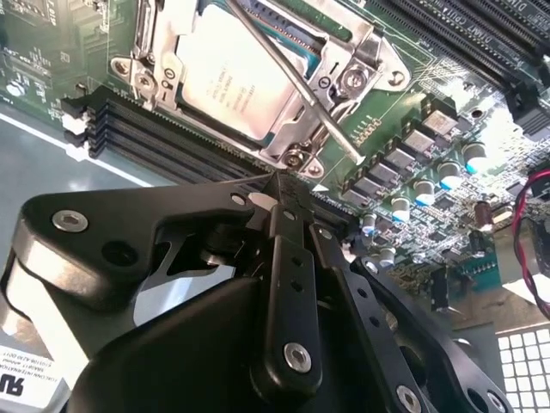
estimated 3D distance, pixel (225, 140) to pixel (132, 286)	101 mm
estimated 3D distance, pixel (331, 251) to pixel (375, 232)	73 mm
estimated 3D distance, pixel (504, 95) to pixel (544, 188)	45 mm
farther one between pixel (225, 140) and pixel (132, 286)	Pixel (225, 140)
